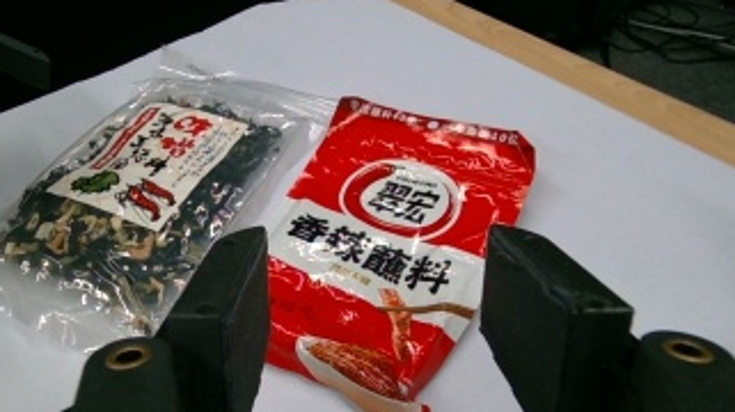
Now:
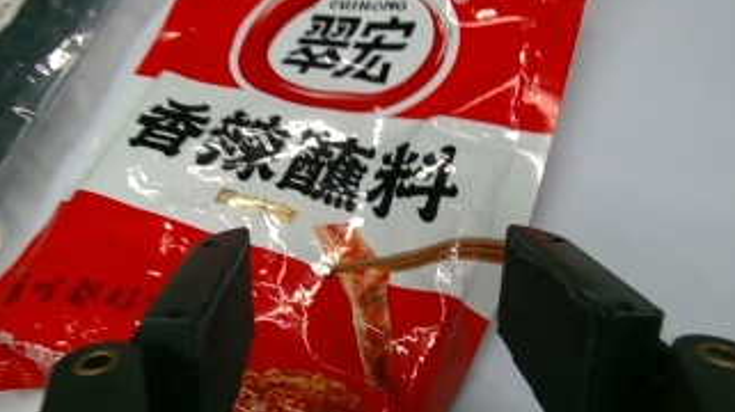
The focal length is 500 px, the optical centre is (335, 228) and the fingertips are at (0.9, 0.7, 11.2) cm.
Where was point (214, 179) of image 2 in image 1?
[330, 259]
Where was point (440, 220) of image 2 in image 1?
[439, 294]
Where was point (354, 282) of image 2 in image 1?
[394, 315]
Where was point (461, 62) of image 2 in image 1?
[460, 219]
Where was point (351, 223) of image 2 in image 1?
[396, 289]
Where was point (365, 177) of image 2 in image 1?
[405, 269]
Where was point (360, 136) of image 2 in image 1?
[405, 248]
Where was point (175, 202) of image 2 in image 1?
[310, 267]
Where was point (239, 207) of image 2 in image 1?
[342, 274]
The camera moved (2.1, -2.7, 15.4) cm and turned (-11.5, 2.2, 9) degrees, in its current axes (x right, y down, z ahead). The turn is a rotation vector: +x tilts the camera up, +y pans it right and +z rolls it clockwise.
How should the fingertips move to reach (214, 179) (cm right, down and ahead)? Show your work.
In image 1: (330, 259)
Lens distortion: small
With the camera's turn undone = (330, 259) rotated by (11.5, -2.2, -9) degrees = (308, 160)
Parallax in x = 308 - 214 = 94 px
Pixels from centre = 308 - 335 = -27 px
Depth = (focal length * move right - pixels from centre * move ahead) / parallax = (500 * 2.1 - (-27) * 15.4) / 94 = (1050 - (-415.8)) / 94 = 1465.8 / 94 = 15.6 cm
Right of the camera = (x - centre x) * depth / focal length = (214 - 335) * 15.6 / 500 = -3.8 cm
Down from the camera = (y - centre y) * depth / focal length = (179 - 228) * 15.6 / 500 = -1.5 cm
Offset = (right, down, depth) - fingertips = (-3.8, -1.5, 15.6) - (0.9, 0.7, 11.2) = (-4.7, -2.2, 4.4) cm
If I closed now, would that point be between the fingertips? no
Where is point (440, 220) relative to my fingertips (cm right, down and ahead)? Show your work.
In image 1: (439, 294)
Lens distortion: small
With the camera's turn undone = (439, 294) rotated by (11.5, -2.2, -9) degrees = (420, 178)
Parallax in y = 178 - 220 = -42 px
Pixels from centre = 178 - 228 = -50 px
Depth = (focal length * move down - pixels from centre * move ahead) / parallax = (500 * (-2.7) - (-50) * 15.4) / (-42) = (-1350 - (-770)) / (-42) = -580 / (-42) = 13.8 cm
Right of the camera = (x - centre x) * depth / focal length = (440 - 335) * 13.8 / 500 = 2.9 cm
Down from the camera = (y - centre y) * depth / focal length = (220 - 228) * 13.8 / 500 = -0.2 cm
Offset = (right, down, depth) - fingertips = (2.9, -0.2, 13.8) - (0.9, 0.7, 11.2) = (2.0, -0.9, 2.6) cm
If I closed now, would that point be between the fingertips? no
